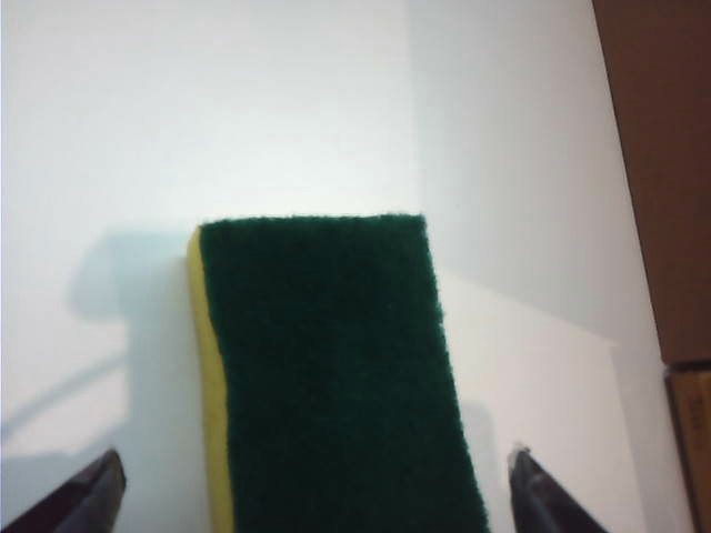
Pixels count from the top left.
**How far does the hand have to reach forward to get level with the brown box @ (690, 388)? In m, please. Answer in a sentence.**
Ignoring sideways offset, the brown box @ (690, 388) is ahead of the fingertips along the gripper's axis by 0.102 m.

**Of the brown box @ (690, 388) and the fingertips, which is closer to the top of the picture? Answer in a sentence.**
The brown box @ (690, 388) is closer to the top edge than the fingertips.

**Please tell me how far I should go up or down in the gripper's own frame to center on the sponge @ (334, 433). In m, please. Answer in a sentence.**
For the arm to point straight at the sponge @ (334, 433), its up/down shift in the tool frame is 0.021 m down.

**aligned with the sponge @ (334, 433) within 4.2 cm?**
Yes

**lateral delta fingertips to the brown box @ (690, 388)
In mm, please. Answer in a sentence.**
To line the gripper up with the brown box @ (690, 388), it needs to move 148 mm right.

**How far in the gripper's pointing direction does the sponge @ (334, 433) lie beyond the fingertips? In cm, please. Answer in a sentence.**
The forward distance from the fingertips along the approach axis to the sponge @ (334, 433) is 2.8 cm.

